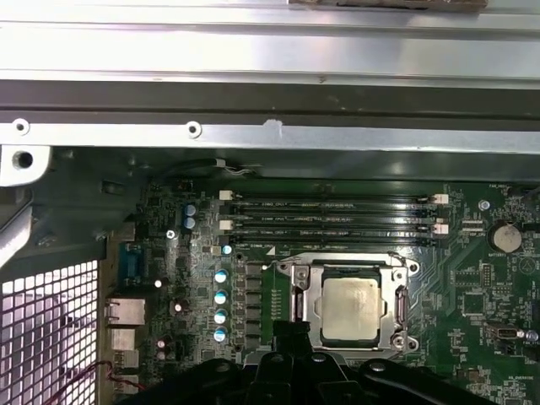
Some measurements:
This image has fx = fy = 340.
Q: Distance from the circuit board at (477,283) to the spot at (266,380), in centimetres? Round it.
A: Just about 21 centimetres.
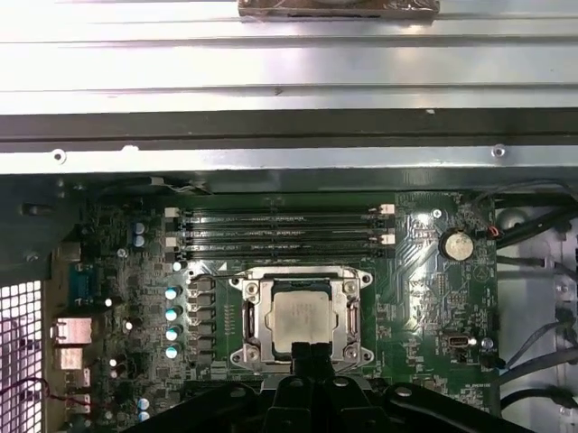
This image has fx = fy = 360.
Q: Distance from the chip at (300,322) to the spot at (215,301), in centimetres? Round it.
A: Just about 6 centimetres.
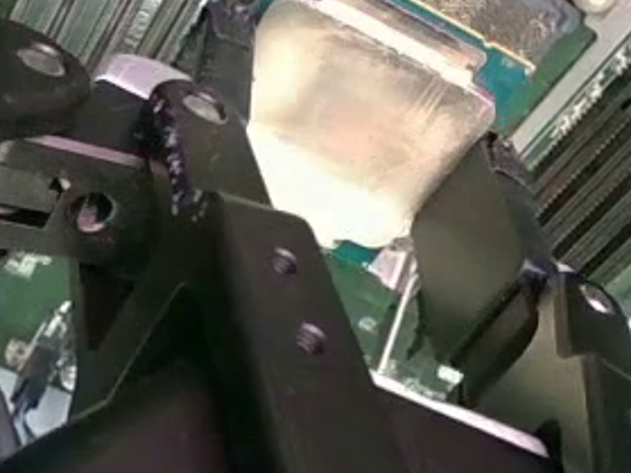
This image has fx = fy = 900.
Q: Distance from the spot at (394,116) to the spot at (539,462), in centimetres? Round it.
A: Just about 7 centimetres.
